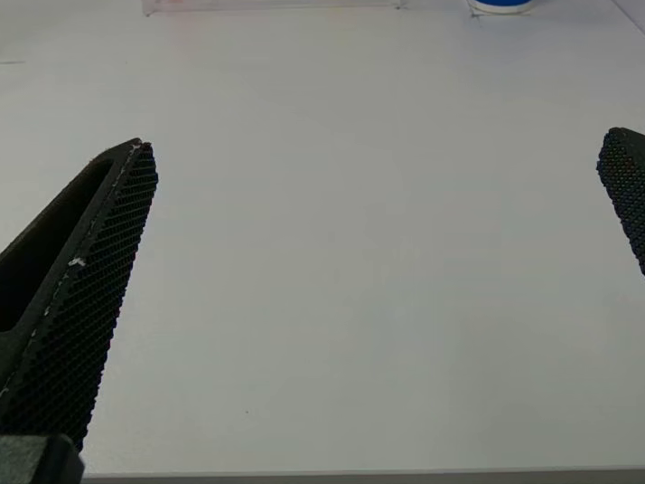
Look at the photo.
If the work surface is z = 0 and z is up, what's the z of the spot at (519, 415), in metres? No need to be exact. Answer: 0.00 metres.
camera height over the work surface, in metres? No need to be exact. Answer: 0.21 metres.
